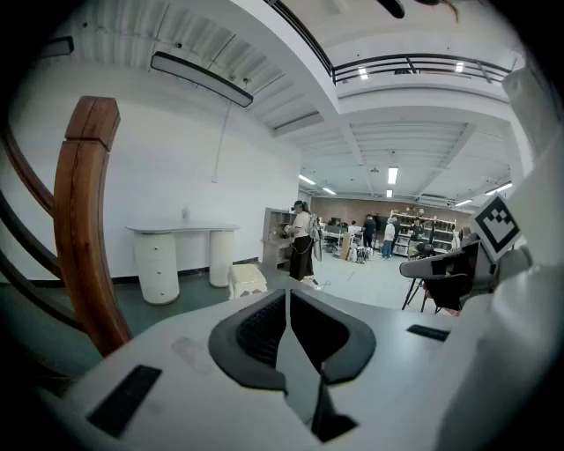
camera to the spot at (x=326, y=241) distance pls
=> 475 cm
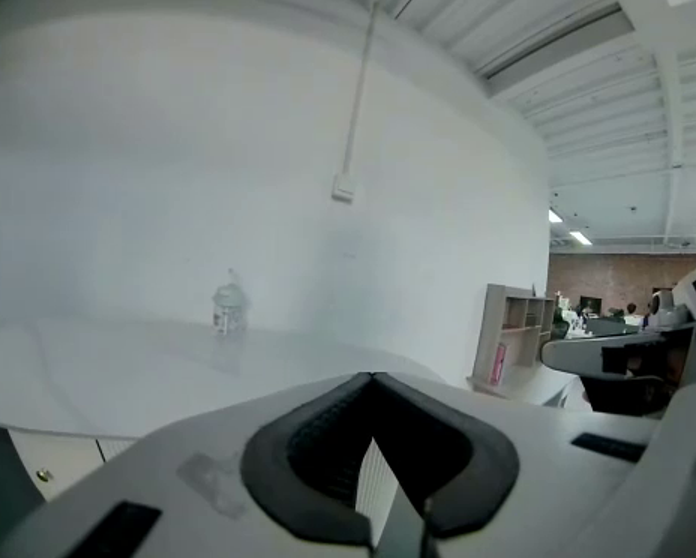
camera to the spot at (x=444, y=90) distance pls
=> 102 cm
